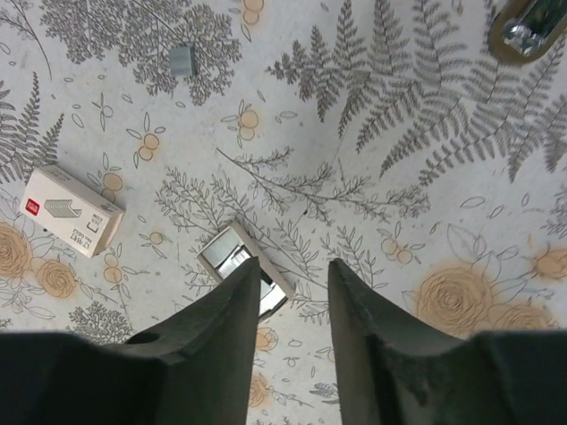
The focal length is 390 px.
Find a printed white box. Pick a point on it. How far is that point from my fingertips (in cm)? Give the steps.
Where the fingertips would meet: pixel (293, 266), depth ~ 14.9 cm
Printed white box: pixel (69, 209), depth ~ 22.6 cm
Ahead = object depth - fingertip depth = 22.6 - 14.9 = 7.7 cm
Right of the fingertips ~ -13.2 cm
Down from the fingertips ~ -2.4 cm
Straight-line distance = sqrt(ahead**2 + right**2 + down**2) = sqrt(7.7**2 + (-13.2)**2 + (-2.4)**2) = 15.5 cm
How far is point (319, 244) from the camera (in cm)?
22.4
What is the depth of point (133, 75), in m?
0.219
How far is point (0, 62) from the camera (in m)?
0.230
